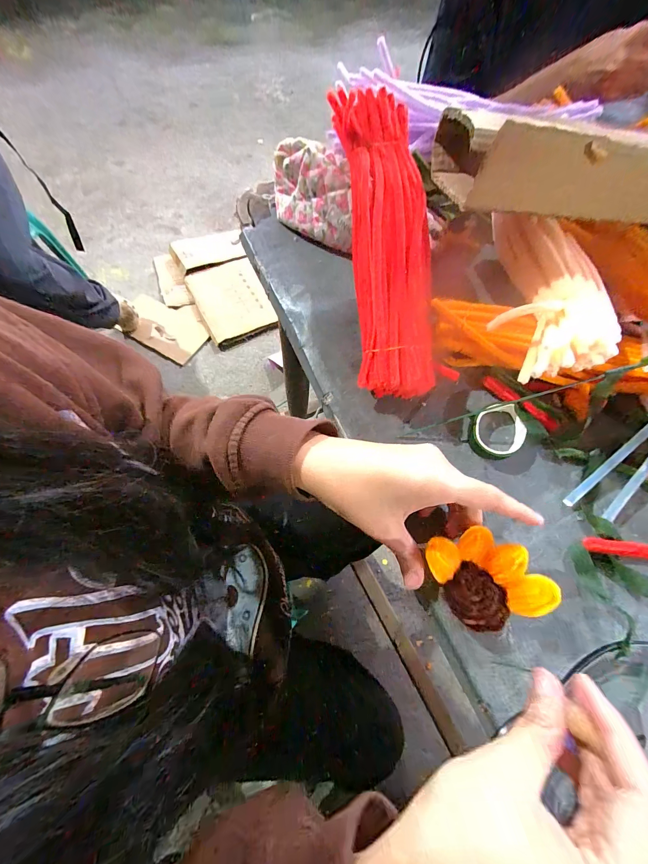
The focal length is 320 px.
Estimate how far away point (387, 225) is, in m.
0.276
